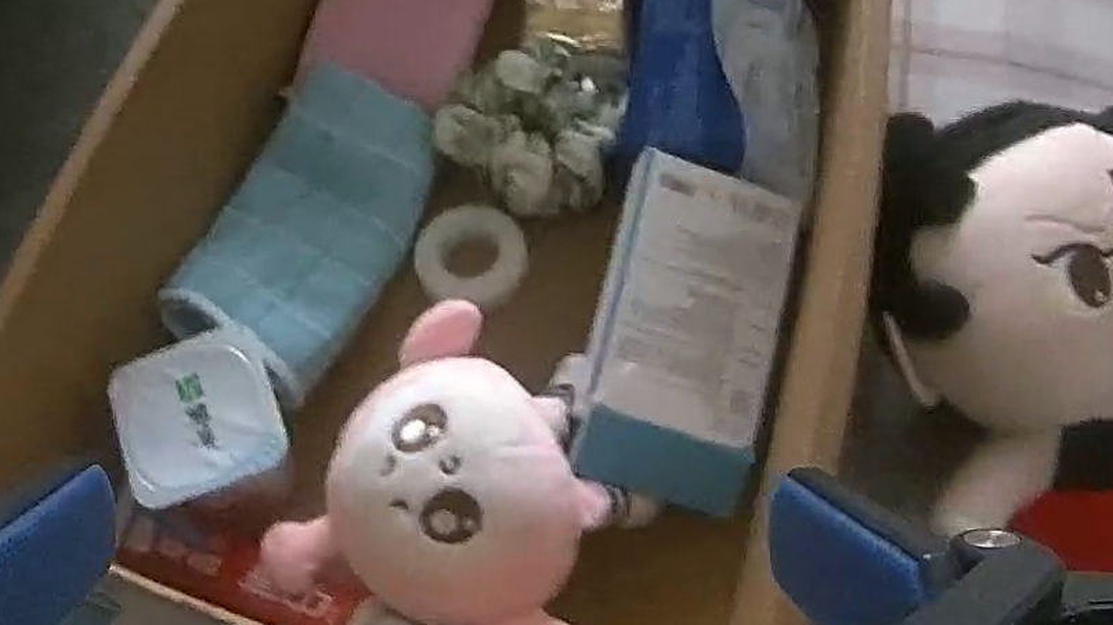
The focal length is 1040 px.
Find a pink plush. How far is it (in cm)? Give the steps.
Position in the image: (456, 502)
Endpoints: (345, 423), (567, 579)
Span in pixels = √((567 − 345)² + (579 − 423)²) = 271 px
Physical span ≈ 9.1 cm
Depth = focal length × physical span ÷ span in pixels = 1040 × 9.1 ÷ 271 = 34.9 cm
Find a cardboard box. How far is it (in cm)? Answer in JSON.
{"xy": [680, 609], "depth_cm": 35.2}
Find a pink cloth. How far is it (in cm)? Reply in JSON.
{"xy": [396, 15], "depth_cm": 48.6}
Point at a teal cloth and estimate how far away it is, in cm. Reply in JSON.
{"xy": [326, 209], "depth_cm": 44.2}
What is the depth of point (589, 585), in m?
0.362
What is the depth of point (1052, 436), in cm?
29.1
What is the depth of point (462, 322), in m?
0.376
